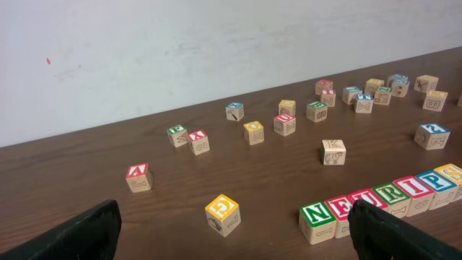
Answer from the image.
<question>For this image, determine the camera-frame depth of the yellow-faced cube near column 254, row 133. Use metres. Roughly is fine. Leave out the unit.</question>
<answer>0.42</answer>
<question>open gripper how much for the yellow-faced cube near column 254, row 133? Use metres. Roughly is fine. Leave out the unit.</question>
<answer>0.04</answer>
